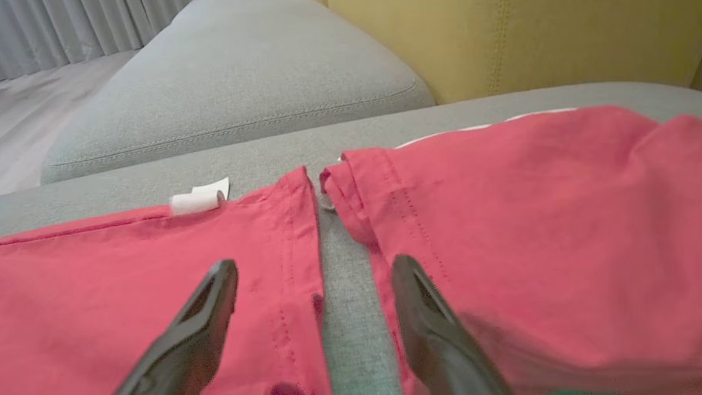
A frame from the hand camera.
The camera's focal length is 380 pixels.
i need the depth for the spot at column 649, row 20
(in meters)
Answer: Estimated at 0.464 meters.
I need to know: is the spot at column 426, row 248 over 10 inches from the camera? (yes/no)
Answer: No.
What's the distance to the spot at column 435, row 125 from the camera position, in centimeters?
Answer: That's 31.9 centimeters.
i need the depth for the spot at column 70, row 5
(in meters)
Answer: Maybe 2.898 meters.
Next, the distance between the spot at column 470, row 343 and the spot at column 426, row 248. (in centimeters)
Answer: About 6.8 centimeters.
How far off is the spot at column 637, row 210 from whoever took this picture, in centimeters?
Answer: 14.0 centimeters.
